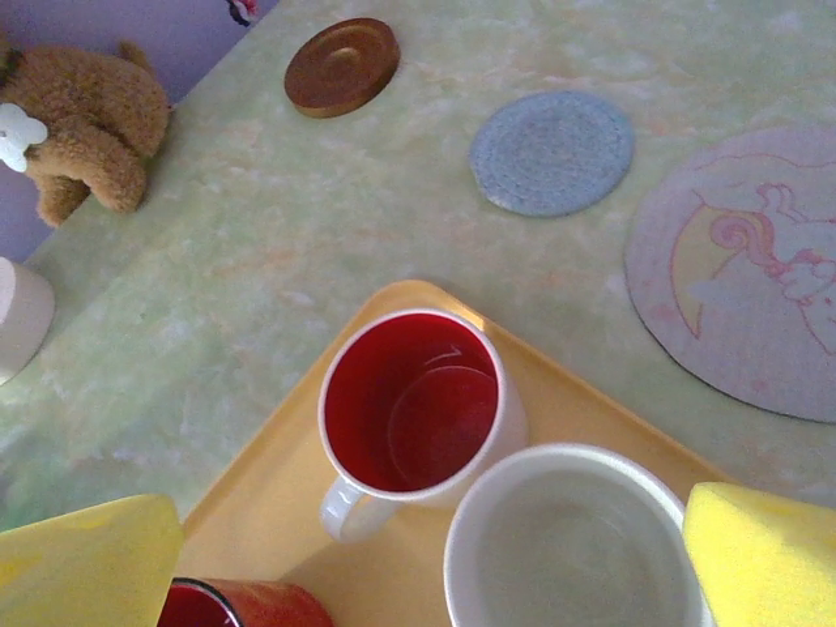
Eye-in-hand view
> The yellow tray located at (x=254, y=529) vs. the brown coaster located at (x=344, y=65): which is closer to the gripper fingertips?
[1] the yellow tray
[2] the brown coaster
1
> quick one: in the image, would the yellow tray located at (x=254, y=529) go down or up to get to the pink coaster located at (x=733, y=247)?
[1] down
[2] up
2
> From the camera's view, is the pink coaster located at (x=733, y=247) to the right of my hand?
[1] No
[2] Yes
2
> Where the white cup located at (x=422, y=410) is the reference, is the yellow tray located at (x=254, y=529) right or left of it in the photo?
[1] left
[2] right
1
